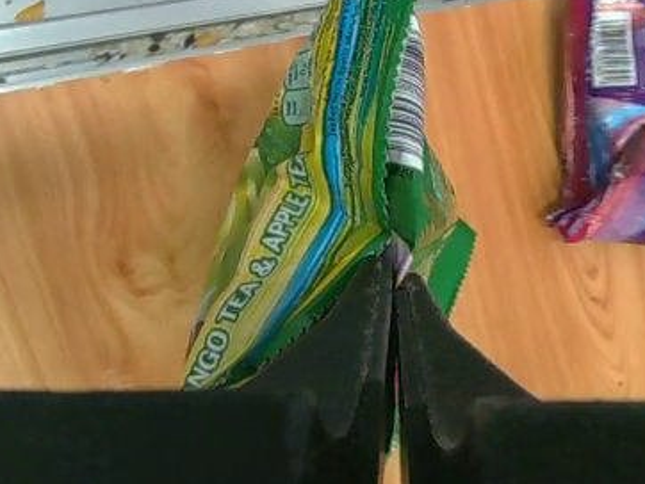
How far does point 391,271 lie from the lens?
0.132 m

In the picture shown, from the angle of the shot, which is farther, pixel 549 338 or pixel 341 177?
pixel 549 338

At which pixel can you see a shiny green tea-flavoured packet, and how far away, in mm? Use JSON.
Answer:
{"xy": [332, 173], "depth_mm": 145}

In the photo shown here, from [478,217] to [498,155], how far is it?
0.100 feet

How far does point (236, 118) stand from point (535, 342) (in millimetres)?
174

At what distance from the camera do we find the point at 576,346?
13.14 inches

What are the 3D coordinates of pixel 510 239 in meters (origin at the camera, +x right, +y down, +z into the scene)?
(0.086, -0.001, 0.312)

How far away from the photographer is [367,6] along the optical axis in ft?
0.474

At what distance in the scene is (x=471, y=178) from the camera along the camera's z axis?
0.989 feet

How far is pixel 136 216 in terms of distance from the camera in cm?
24.1

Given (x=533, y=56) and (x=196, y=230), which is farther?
(x=533, y=56)

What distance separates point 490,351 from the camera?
310mm

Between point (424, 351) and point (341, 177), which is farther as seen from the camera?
point (341, 177)

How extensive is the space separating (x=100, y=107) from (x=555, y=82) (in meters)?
0.206

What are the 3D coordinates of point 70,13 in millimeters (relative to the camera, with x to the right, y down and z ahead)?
(-96, -88, 271)

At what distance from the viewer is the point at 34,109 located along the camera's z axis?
22.6cm

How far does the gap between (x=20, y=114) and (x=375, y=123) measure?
0.136 meters

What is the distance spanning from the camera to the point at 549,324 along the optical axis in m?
0.325
